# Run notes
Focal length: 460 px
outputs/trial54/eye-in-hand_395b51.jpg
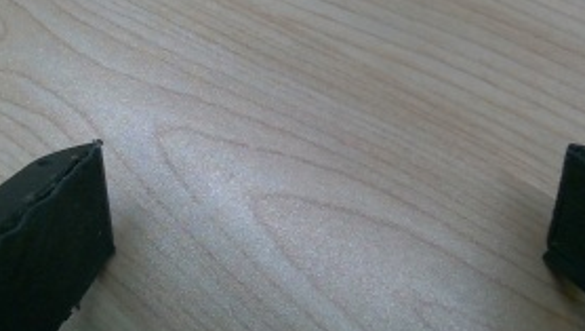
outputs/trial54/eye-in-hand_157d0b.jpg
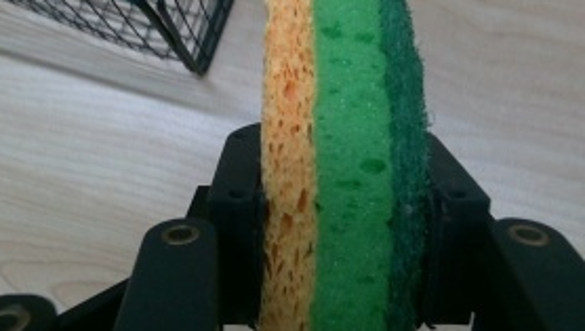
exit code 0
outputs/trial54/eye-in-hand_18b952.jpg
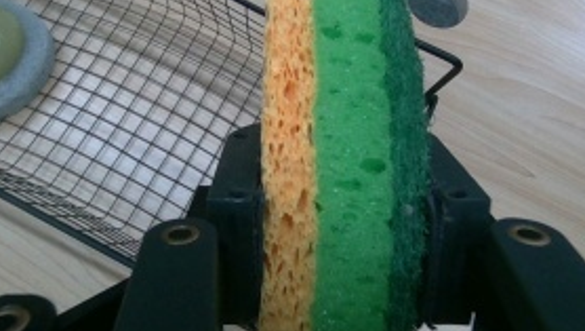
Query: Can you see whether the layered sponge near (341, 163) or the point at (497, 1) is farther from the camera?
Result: point at (497, 1)
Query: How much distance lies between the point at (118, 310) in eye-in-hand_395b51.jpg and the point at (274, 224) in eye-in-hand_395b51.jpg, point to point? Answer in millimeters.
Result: 35
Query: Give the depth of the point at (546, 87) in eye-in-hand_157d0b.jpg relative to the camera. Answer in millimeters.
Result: 211
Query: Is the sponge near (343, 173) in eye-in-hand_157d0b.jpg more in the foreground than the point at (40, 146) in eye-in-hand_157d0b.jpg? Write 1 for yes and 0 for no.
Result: 1
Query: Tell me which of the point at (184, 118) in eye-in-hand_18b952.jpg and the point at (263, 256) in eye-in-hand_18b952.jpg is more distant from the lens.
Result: point at (184, 118) in eye-in-hand_18b952.jpg
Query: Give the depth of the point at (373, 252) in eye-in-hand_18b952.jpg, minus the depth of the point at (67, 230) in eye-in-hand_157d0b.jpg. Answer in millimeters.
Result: -140
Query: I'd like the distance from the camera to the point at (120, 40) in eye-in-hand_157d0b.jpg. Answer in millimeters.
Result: 222
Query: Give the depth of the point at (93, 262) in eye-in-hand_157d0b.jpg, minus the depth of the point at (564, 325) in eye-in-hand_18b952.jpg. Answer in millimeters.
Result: 155
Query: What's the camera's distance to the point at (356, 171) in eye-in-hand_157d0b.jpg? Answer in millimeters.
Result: 73
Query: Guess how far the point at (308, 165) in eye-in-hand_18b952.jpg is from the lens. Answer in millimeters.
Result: 75
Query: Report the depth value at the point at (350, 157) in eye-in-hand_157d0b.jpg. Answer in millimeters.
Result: 73
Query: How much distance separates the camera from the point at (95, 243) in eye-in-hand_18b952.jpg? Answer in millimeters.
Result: 203
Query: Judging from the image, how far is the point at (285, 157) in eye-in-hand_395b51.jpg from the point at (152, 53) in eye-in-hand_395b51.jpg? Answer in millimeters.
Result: 45
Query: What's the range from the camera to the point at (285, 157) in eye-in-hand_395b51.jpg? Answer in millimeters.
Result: 105
